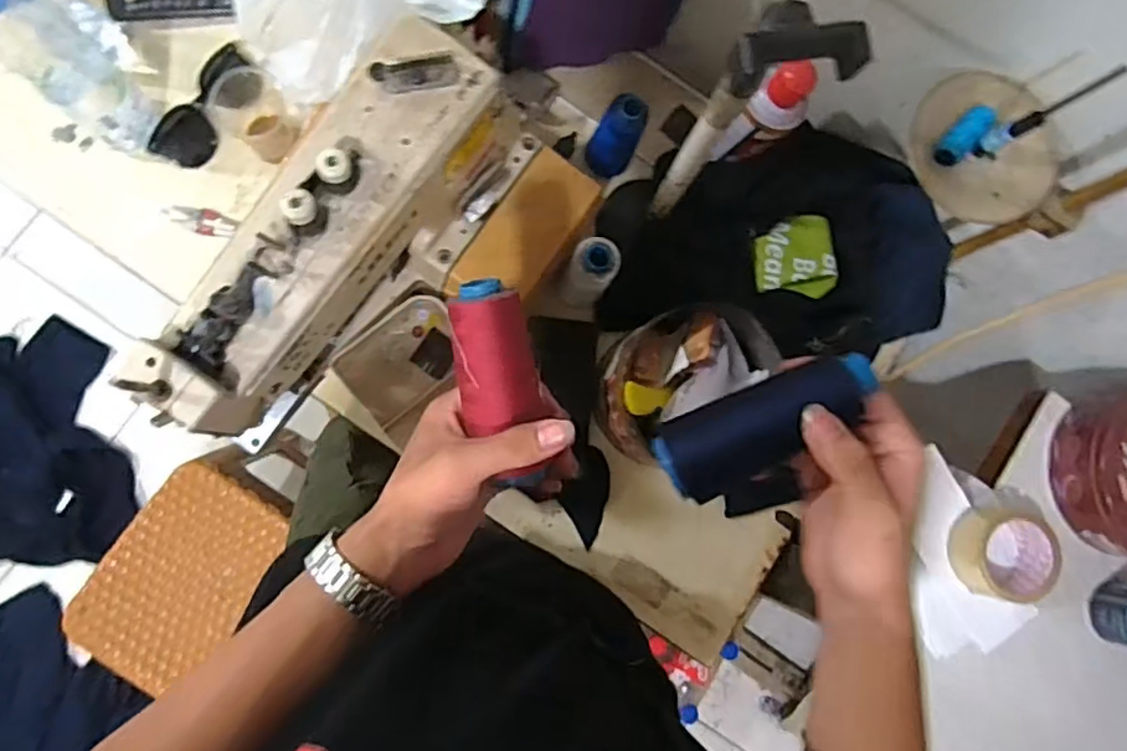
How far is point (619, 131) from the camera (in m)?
0.692
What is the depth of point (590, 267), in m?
0.669
